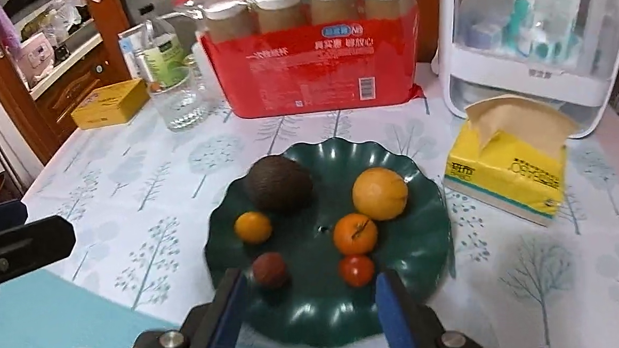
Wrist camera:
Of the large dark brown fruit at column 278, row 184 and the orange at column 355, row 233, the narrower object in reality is the orange.
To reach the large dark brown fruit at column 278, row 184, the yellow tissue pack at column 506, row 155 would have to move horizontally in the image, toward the left.
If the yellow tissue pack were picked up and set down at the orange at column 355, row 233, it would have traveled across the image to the left.
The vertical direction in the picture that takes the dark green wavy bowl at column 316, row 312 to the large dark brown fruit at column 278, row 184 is up.
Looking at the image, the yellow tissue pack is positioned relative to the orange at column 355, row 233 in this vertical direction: up.
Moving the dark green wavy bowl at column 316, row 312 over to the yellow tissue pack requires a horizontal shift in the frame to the right.
